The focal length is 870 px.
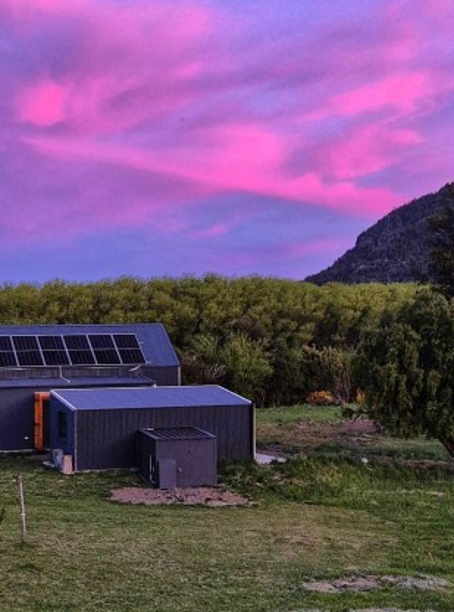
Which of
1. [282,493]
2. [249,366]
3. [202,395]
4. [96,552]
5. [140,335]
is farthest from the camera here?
[249,366]

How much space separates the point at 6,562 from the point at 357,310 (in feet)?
154

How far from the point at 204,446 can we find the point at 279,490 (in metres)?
3.01

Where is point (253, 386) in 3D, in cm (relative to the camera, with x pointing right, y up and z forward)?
(157, -494, 5491)

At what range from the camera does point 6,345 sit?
38.2 m

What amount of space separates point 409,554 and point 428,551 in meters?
0.79

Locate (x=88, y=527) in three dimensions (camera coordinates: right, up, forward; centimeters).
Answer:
(-320, -507, 2051)

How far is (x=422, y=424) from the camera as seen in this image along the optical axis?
106 ft

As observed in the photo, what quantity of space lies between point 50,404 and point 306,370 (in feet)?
85.7

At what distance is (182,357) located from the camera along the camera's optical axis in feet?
178

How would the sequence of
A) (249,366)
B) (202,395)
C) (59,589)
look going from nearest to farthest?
1. (59,589)
2. (202,395)
3. (249,366)

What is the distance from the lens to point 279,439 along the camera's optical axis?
126ft

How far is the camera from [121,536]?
64.4 feet

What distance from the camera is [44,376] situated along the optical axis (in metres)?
37.5

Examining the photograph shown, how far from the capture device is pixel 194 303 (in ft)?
190

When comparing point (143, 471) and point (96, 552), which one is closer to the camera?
point (96, 552)

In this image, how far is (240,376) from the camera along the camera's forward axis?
176 ft

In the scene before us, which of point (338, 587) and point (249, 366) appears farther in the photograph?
point (249, 366)

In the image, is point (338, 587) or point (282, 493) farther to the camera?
point (282, 493)

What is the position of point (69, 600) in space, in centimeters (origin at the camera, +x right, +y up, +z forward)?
(-241, -447, 1367)

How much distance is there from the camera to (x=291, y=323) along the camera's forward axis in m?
58.2

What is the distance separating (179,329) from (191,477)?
27417 mm

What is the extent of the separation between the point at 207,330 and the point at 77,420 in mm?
25940
